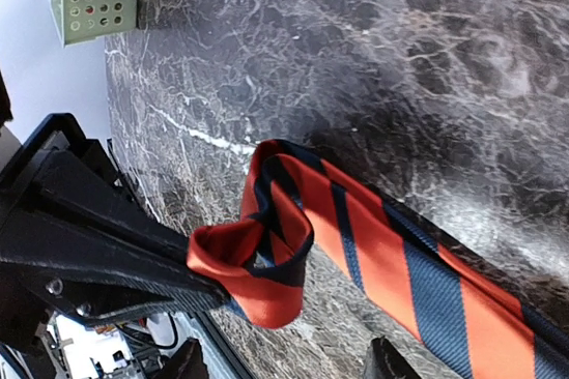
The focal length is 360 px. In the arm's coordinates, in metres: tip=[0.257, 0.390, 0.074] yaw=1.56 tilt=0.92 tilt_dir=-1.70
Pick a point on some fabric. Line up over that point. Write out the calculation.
Fabric: pixel (493, 339)
Where the gripper would land: (395, 287)
Offset right in the image ≈ 0.042 m
Offset up in the image ≈ -0.001 m
Image right, in the arm's axes = (cos(yaw), sin(yaw)) = (cos(1.56), sin(1.56)) = (0.011, 1.000)
Image up, in the arm's axes = (-sin(yaw), cos(yaw)) = (-1.000, 0.011)
Move = offset right × image right + offset up × image up = 0.042 × (0.011, 1.000) + (-0.001) × (-1.000, 0.011) = (0.001, 0.042) m
Goal = tip + move = (0.257, 0.390) + (0.001, 0.042) = (0.258, 0.432) m
Distance to move = √(0.001² + 0.042²) = 0.042 m
Lined up before moving (within 0.02 m)? 0.042 ≥ 0.02, so no
